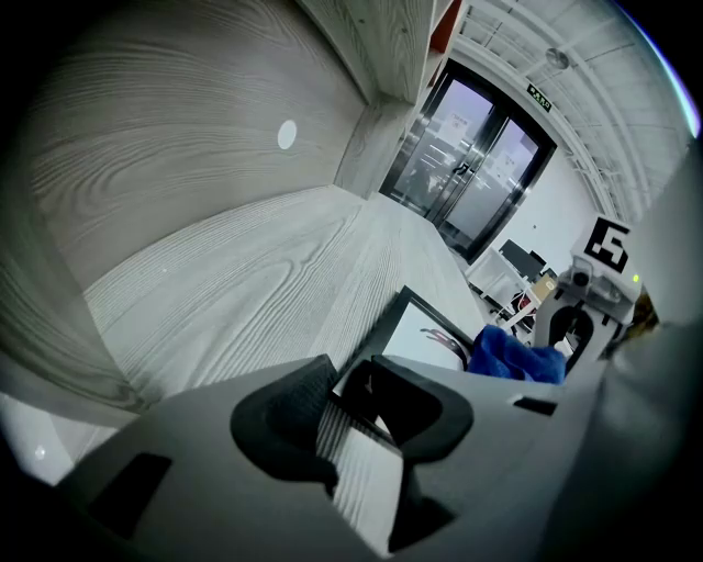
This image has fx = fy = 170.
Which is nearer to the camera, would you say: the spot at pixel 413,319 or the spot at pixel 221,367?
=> the spot at pixel 221,367
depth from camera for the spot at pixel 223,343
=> 9.0 centimeters
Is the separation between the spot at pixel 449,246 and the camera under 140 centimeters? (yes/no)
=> no
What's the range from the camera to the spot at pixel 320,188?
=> 42.1 centimeters
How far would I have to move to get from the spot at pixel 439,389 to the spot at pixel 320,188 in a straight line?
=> 48.7 centimeters
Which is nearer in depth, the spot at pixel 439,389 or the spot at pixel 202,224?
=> the spot at pixel 439,389
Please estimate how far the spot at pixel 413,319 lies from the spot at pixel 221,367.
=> 17.3 centimeters
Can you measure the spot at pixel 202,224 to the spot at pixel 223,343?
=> 15.5 centimeters
